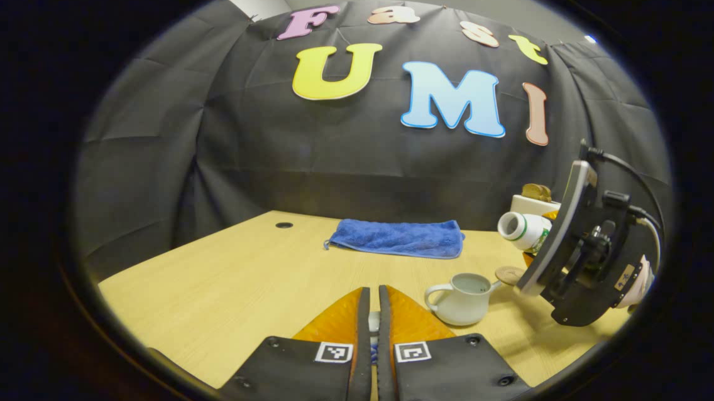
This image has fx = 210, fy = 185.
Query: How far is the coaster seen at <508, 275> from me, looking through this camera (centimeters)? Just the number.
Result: 33
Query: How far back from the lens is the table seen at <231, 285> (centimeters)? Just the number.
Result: 28
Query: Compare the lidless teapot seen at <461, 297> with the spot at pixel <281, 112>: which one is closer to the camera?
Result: lidless teapot seen at <461, 297>
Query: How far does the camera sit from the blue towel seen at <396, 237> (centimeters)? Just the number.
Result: 53
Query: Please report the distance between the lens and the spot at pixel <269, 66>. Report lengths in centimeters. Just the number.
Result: 62
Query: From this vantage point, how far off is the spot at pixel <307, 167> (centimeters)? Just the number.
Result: 72
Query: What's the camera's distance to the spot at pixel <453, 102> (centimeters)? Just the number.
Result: 59
